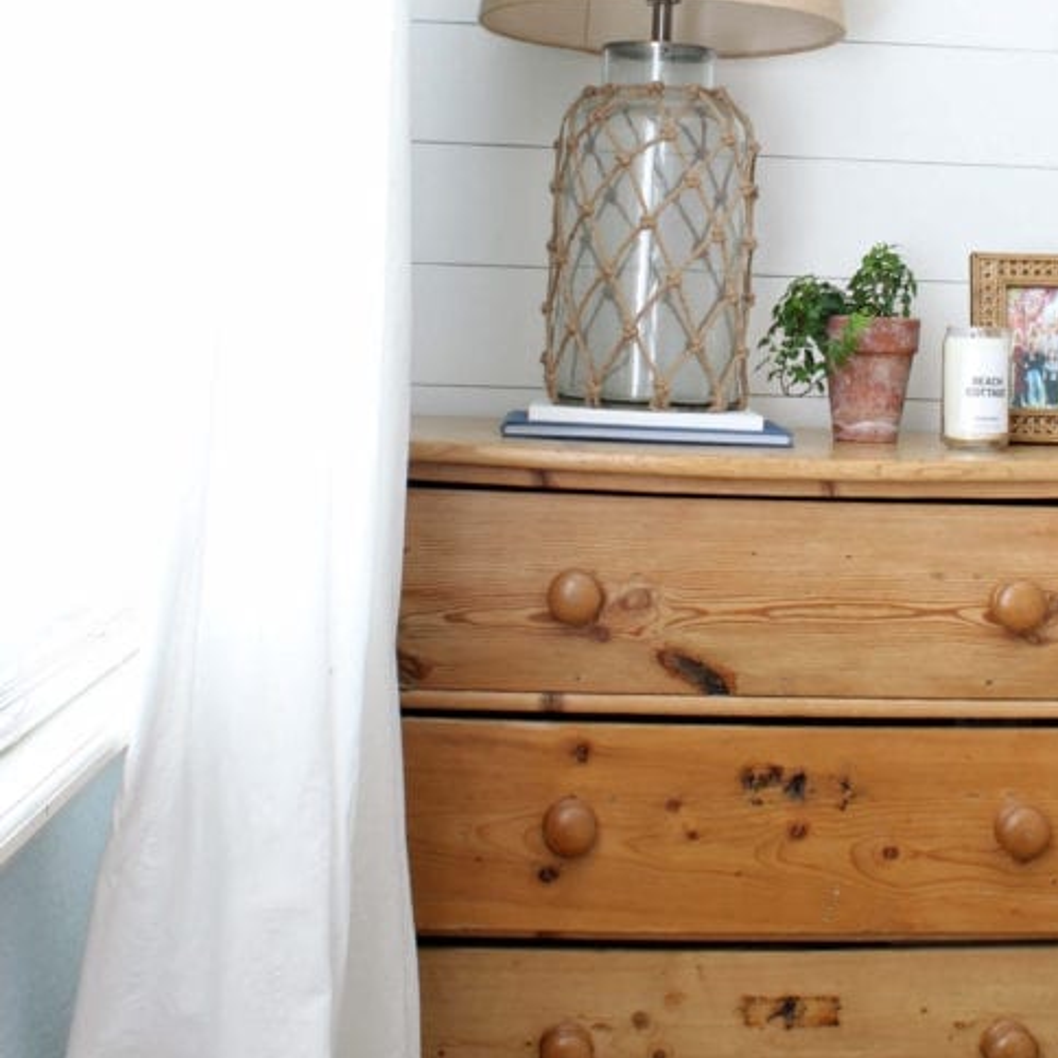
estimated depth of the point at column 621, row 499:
2.62 m.
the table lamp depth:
2.87 m.
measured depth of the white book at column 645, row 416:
2.71 m.
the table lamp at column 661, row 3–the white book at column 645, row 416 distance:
0.45 m.
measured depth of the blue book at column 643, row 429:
2.69 m.
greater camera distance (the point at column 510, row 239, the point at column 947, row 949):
The point at column 510, row 239.
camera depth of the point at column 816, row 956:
2.62 m.
